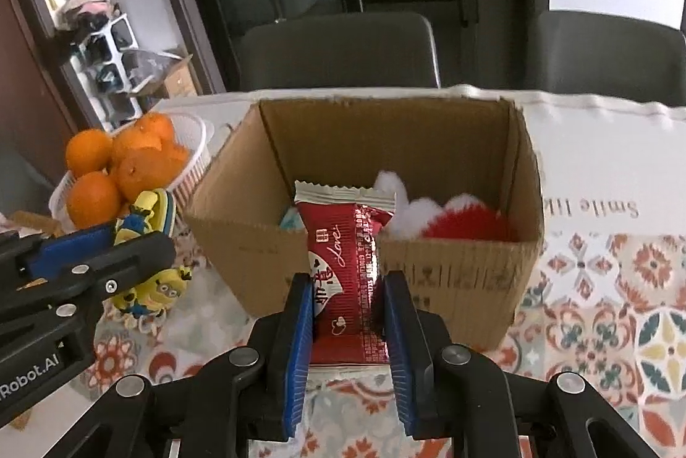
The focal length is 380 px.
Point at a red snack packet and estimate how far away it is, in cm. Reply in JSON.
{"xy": [342, 221], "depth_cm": 11.6}
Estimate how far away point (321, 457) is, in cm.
24.2
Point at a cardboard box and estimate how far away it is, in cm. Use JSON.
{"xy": [445, 145], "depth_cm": 32.5}
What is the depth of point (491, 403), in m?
0.062
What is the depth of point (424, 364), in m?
0.077
